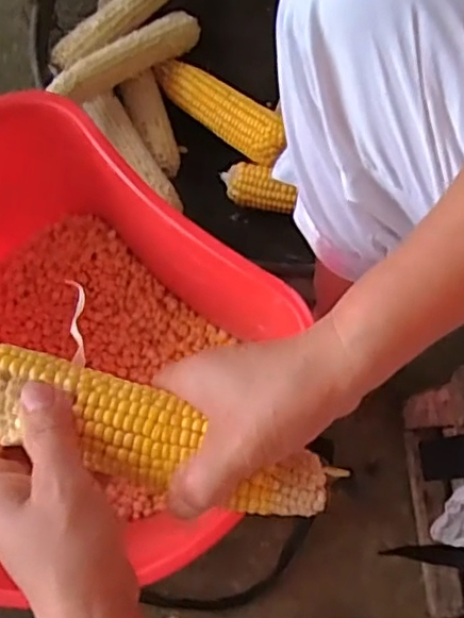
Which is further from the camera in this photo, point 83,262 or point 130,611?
point 83,262

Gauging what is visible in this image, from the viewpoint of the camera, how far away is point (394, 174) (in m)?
0.39

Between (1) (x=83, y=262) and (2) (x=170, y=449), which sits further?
(1) (x=83, y=262)

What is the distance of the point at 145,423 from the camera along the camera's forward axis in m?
0.32

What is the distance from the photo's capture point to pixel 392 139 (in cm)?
36.9

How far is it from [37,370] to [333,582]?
0.43m

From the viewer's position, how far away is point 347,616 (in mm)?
635

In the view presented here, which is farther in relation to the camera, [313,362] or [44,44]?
[44,44]

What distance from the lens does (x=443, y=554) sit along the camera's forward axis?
0.50m

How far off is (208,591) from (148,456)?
1.214 ft

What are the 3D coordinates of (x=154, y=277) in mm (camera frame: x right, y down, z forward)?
(-73, -30, 639)

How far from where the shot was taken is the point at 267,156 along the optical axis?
0.66 meters

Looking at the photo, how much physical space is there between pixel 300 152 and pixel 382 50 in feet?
0.34

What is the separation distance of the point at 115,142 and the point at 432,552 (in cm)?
44.7

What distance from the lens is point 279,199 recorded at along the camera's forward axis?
677 millimetres

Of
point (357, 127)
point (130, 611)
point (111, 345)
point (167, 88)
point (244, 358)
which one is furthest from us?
point (167, 88)

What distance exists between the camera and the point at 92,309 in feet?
2.08

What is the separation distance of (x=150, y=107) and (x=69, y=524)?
0.49 meters

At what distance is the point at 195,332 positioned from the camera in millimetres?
625

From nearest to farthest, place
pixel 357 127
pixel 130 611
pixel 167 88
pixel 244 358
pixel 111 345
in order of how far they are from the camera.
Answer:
1. pixel 130 611
2. pixel 244 358
3. pixel 357 127
4. pixel 111 345
5. pixel 167 88

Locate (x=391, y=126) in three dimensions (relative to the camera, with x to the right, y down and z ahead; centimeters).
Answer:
(8.5, -9.8, 36.3)

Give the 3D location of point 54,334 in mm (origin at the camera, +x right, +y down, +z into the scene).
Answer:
(-166, 24, 638)

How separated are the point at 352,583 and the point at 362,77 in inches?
18.99
